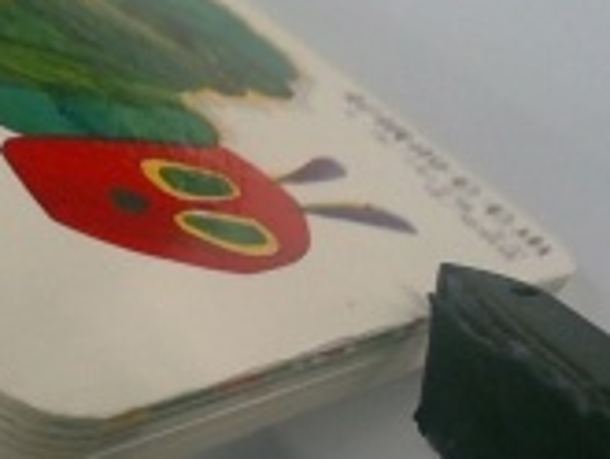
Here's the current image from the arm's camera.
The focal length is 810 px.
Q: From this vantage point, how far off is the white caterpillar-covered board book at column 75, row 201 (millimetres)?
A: I'd estimate 92mm.
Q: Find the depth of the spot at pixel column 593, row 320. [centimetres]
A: The camera is 16.4cm from the spot at pixel column 593, row 320.
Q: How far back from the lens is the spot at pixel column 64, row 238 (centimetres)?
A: Around 8.6cm.
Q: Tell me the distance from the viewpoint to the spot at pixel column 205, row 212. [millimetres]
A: 104mm from the camera.
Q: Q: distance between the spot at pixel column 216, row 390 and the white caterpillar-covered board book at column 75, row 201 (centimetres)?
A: About 2.9cm apart.
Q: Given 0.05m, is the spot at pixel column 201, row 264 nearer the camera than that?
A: No
